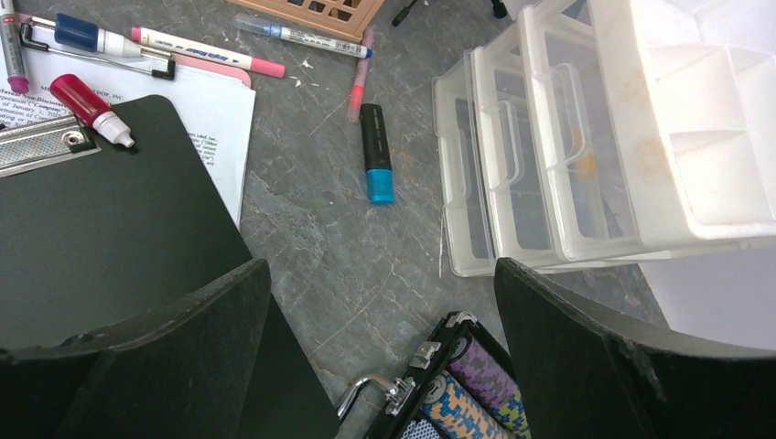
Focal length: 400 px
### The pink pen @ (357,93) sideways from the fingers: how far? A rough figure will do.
left: 28 millimeters

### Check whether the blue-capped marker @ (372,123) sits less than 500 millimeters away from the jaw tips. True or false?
true

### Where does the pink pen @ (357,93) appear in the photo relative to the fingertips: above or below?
above

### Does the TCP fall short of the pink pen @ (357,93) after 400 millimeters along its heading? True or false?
false

